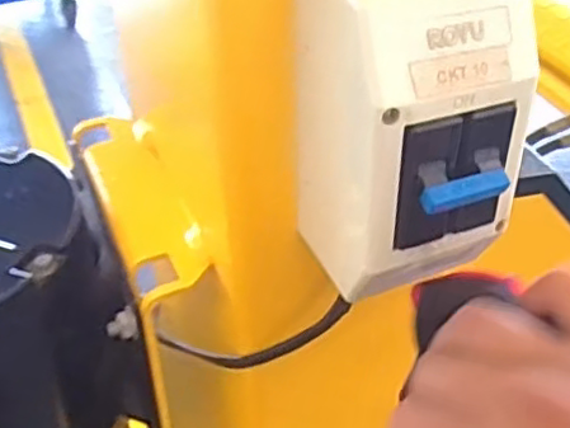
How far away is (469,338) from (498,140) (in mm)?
76

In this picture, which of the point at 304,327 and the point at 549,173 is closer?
the point at 304,327

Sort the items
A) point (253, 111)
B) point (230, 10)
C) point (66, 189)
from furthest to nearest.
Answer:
point (66, 189), point (253, 111), point (230, 10)

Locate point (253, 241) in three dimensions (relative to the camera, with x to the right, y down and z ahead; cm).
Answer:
(-1.4, 1.3, 37.5)

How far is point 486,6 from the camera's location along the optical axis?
26.1 cm

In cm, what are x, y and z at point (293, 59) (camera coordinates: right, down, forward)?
(0.4, -6.4, 31.6)

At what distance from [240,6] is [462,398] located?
168 millimetres

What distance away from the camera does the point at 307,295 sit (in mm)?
392

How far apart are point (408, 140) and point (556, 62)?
82.3 cm

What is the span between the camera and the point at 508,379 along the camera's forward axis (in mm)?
239

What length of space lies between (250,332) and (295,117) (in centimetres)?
12.8

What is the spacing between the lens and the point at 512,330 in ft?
0.838

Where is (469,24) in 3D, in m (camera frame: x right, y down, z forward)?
(0.064, -0.066, 0.260)

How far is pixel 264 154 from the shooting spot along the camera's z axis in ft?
1.139

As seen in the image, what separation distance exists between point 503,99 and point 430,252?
2.77 inches

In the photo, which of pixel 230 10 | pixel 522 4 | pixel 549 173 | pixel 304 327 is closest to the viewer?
pixel 522 4

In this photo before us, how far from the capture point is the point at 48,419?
53.0 centimetres

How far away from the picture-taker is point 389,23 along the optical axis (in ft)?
0.817

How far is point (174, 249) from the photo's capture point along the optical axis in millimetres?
424

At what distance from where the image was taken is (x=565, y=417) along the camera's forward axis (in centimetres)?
22.2

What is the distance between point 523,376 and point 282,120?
6.12 inches

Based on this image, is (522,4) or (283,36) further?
(283,36)

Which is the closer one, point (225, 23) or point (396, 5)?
point (396, 5)
